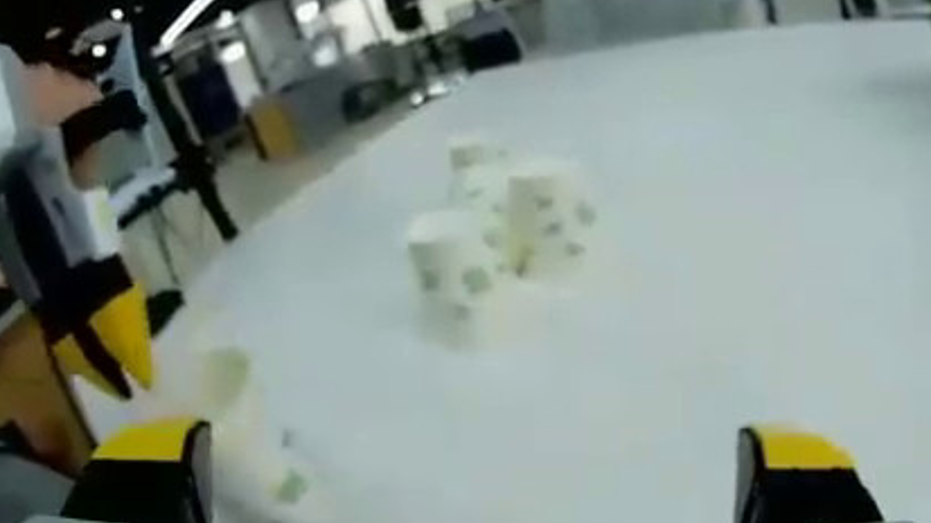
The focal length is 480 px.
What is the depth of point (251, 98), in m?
5.101
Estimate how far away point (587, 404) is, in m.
0.237
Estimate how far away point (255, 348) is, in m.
0.399
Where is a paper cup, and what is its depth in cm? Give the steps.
Location: (551, 213)
Endpoints: (552, 161), (552, 276)
Size in pixels = 276 - 161 = 115 px
Actual size: about 8.3 cm
Distance from the camera = focal length * actual size / size in pixels = 480 * 8.3 / 115 = 34.6 cm
